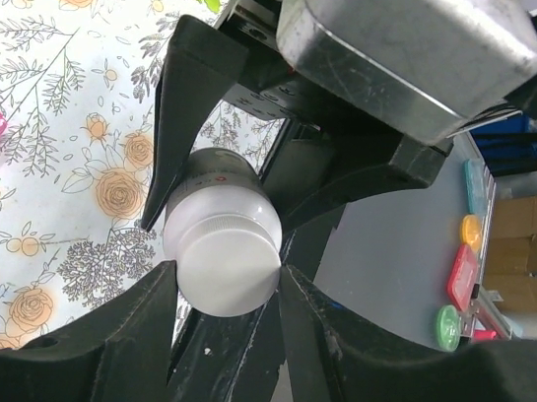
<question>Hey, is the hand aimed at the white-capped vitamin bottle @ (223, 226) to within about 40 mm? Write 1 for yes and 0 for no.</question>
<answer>1</answer>
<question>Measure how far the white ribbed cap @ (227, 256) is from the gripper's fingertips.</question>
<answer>14 mm</answer>
